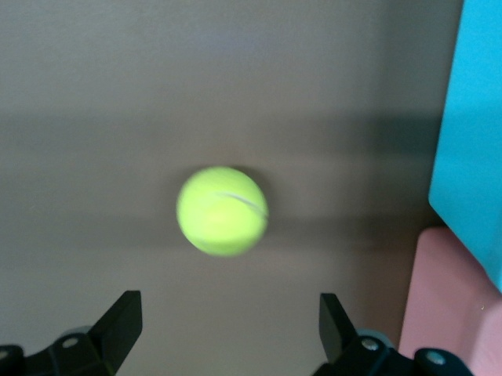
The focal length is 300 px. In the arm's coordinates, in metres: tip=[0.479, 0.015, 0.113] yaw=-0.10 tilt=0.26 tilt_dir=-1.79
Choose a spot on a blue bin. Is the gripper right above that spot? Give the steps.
Blue bin: pixel (474, 141)
Going straight down, the gripper lands at: (239, 239)
Offset right in the image ≈ 0.152 m
Offset up in the image ≈ 0.072 m
Image right, in the arm's axes = (cos(yaw), sin(yaw)) = (cos(-0.10), sin(-0.10)) = (0.995, -0.100)
Image up, in the arm's axes = (-sin(yaw), cos(yaw)) = (0.100, 0.995)
Move = offset right * image right + offset up * image up = 0.152 * (0.995, -0.100) + 0.072 * (0.100, 0.995) = (0.158, 0.056) m
Goal = tip + move = (0.479, 0.015) + (0.158, 0.056) = (0.637, 0.071) m
Distance to move = sqrt(0.158^2 + 0.056^2) = 0.168 m
Lined up (within 0.02 m)? 0.168 >= 0.02, so no
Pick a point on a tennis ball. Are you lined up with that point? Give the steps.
Tennis ball: pixel (223, 210)
Going straight down, the gripper lands at: (239, 239)
Offset right in the image ≈ -0.011 m
Offset up in the image ≈ 0.022 m
Image right, in the arm's axes = (cos(yaw), sin(yaw)) = (cos(-0.10), sin(-0.10)) = (0.995, -0.100)
Image up, in the arm's axes = (-sin(yaw), cos(yaw)) = (0.100, 0.995)
Move = offset right * image right + offset up * image up = -0.011 * (0.995, -0.100) + 0.022 * (0.100, 0.995) = (-0.009, 0.023) m
Goal = tip + move = (0.479, 0.015) + (-0.009, 0.023) = (0.470, 0.038) m
Distance to move = sqrt((-0.009)^2 + 0.023^2) = 0.025 m
Lined up (within 0.02 m)? 0.025 >= 0.02, so no
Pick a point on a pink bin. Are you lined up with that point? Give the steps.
Pink bin: pixel (447, 314)
Going straight down, the gripper lands at: (239, 239)
Offset right in the image ≈ 0.153 m
Offset up in the image ≈ -0.055 m
Image right, in the arm's axes = (cos(yaw), sin(yaw)) = (cos(-0.10), sin(-0.10)) = (0.995, -0.100)
Image up, in the arm's axes = (-sin(yaw), cos(yaw)) = (0.100, 0.995)
Move = offset right * image right + offset up * image up = 0.153 * (0.995, -0.100) + (-0.055) * (0.100, 0.995) = (0.147, -0.070) m
Goal = tip + move = (0.479, 0.015) + (0.147, -0.070) = (0.626, -0.055) m
Distance to move = sqrt(0.147^2 + (-0.070)^2) = 0.163 m
Lined up (within 0.02 m)? 0.163 >= 0.02, so no
